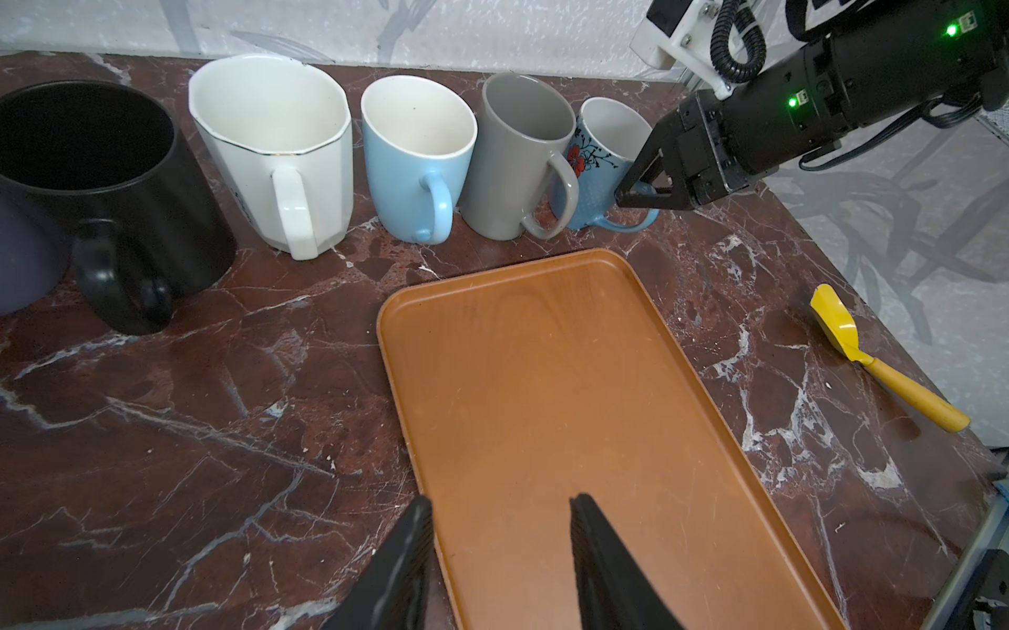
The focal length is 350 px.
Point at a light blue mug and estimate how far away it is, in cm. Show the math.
Position in the image: (415, 158)
Edges: (365, 159), (470, 159)
Span in pixels = 470 − 365 = 105 px
Actual span ≈ 7.6 cm
Distance = focal length × actual span ÷ span in pixels = 350 × 7.6 ÷ 105 = 25.3 cm
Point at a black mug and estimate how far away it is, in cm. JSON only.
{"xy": [99, 163], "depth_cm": 22.6}
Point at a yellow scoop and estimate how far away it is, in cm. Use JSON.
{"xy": [874, 365], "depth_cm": 43.3}
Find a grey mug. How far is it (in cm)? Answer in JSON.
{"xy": [519, 158], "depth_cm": 28.0}
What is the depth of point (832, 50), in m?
0.192
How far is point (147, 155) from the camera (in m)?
0.235
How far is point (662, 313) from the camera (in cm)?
38.6
